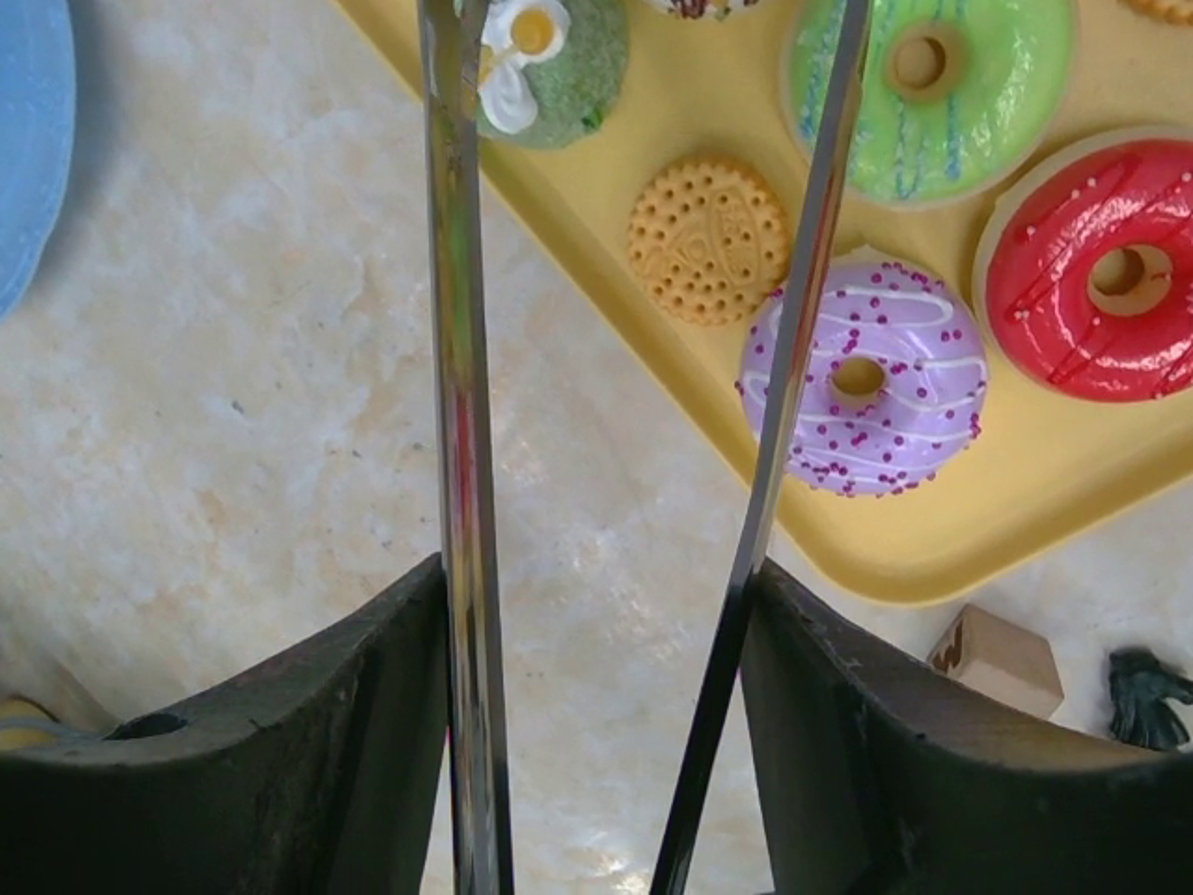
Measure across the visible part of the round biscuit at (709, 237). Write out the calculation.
Real span ~ 4.8 cm
Edges: (655, 303), (761, 175)
Span in pixels = sqrt((761 - 655)**2 + (303 - 175)**2) = 166 px
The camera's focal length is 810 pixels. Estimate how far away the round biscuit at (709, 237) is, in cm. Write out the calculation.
Depth = focal length * real span / span in pixels = 810 * 4.8 / 166 = 23.4 cm
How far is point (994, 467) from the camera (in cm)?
24.7
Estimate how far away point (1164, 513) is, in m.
0.241
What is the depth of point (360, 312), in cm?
29.6
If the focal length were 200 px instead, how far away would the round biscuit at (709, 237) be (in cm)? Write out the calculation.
Depth = focal length * real span / span in pixels = 200 * 4.8 / 166 = 5.8 cm
